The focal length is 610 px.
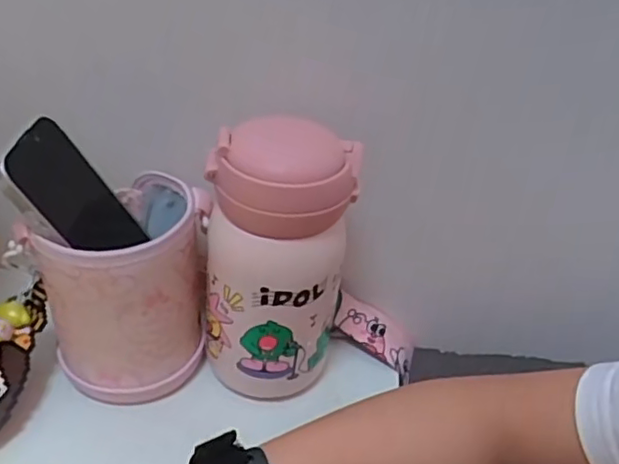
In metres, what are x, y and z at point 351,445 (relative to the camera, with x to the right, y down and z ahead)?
(0.022, 0.113, 0.323)

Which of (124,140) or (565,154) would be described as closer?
(565,154)

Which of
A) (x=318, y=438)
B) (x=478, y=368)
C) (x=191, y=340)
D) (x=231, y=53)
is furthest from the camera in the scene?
(x=478, y=368)

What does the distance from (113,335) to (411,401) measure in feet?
0.587

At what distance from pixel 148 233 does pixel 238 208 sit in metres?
0.126

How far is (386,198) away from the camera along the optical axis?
17.04 inches

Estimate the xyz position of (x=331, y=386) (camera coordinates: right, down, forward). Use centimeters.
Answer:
(1.6, 10.9, 43.0)

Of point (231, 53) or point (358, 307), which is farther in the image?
point (358, 307)

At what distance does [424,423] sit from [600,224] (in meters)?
0.214

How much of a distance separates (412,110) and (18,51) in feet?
0.879

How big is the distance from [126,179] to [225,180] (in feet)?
0.631

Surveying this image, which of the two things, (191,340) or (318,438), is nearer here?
(318,438)

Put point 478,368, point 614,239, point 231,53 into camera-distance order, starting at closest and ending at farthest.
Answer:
point 231,53 → point 614,239 → point 478,368

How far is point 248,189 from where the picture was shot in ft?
1.044

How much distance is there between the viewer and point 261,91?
382 millimetres

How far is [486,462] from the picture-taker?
13.29 inches

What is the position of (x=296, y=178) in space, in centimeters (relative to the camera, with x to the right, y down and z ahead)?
(-0.7, -2.8, 31.6)

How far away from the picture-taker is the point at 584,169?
41.7 cm

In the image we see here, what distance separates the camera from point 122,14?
36.4 cm

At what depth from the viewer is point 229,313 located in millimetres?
369

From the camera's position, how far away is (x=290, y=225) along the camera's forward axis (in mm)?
328

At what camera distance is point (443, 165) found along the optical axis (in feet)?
1.366

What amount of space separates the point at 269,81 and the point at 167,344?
0.174m
